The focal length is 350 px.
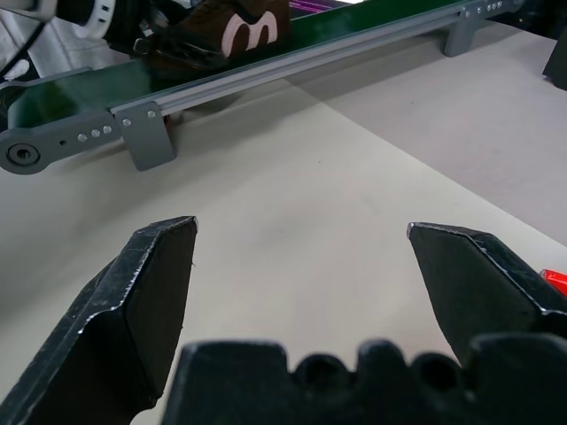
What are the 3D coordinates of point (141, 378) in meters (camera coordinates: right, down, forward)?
(-0.025, 0.031, 0.064)

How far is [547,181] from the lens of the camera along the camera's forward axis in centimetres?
29.2

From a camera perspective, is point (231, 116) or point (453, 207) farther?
point (231, 116)

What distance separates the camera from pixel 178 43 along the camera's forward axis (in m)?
0.31

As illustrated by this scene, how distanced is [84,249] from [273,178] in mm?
171

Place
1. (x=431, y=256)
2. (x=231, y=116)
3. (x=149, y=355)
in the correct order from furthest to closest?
(x=231, y=116) → (x=431, y=256) → (x=149, y=355)

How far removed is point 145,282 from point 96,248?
0.25 meters

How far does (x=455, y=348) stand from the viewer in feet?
0.26

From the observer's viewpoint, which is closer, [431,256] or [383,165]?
[431,256]

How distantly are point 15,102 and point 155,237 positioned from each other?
1.151 ft

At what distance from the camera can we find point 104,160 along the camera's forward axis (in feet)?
1.20

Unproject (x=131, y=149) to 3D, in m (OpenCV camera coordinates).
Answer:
(-0.141, -0.059, 0.333)

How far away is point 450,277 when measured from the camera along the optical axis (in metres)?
0.08

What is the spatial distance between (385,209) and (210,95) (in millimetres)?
201

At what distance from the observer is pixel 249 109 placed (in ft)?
1.38

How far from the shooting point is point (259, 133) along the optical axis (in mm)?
386

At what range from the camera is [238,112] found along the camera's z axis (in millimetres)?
419

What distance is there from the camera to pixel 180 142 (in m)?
0.38

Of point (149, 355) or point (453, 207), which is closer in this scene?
point (149, 355)

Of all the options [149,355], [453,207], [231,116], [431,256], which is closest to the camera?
[149,355]

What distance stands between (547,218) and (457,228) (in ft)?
0.79

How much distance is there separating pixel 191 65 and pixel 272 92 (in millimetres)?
138

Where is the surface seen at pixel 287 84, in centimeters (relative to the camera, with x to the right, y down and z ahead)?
(1.0, -16.5, 45.7)
